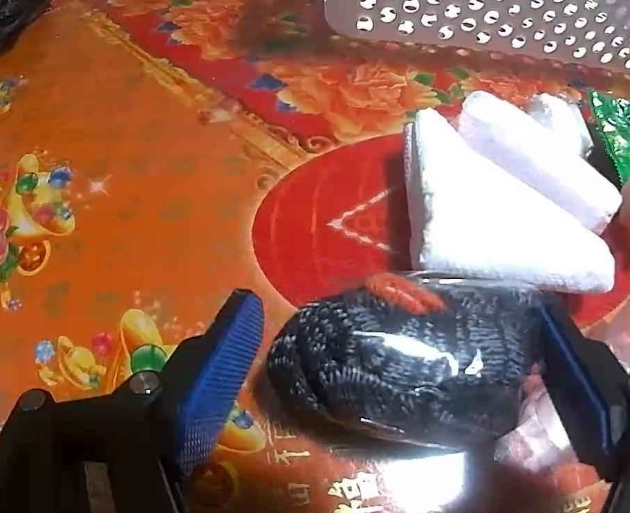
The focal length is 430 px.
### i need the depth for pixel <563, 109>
about 16.0 centimeters

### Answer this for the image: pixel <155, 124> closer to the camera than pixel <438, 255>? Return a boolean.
false

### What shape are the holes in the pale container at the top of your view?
The holes are roundish.

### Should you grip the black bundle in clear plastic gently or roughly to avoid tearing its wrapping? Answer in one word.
Gently

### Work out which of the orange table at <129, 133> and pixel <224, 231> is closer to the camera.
pixel <224, 231>

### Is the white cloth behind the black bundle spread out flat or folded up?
Folded up

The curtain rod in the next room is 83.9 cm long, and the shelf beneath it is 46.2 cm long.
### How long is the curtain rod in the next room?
The curtain rod is 83.9 cm long.

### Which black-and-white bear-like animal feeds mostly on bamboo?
The giant panda

